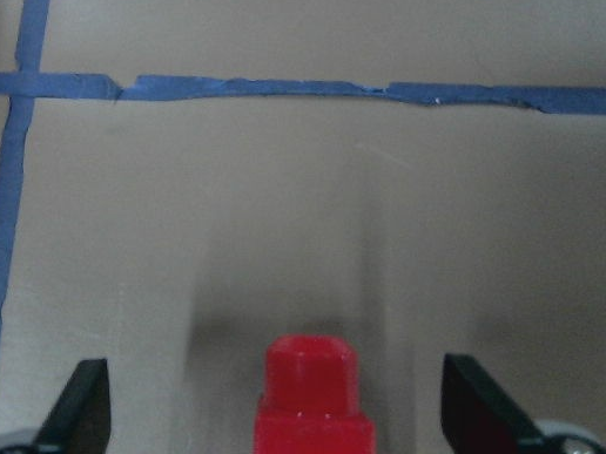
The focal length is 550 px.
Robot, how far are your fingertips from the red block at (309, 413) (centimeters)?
Around 1.9 centimeters, I'd say.
